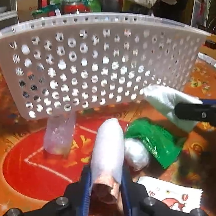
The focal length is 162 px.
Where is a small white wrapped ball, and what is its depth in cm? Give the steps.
Pixel: (135, 153)
Opposite edges: (125, 138), (144, 167)
Span in the image = √((144 − 125)² + (167 − 138)²) = 35 px
Physical span ≈ 3.4 cm
Distance from the camera = focal length × physical span / span in the image = 162 × 3.4 / 35 = 15.7 cm
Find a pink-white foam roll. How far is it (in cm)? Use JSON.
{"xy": [108, 151], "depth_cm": 12.5}
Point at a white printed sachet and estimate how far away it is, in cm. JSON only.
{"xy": [172, 195], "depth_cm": 12.7}
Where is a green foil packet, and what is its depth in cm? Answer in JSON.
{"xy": [152, 143], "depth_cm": 15.8}
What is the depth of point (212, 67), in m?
0.430
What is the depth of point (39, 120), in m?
0.214
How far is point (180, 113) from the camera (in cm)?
16.0
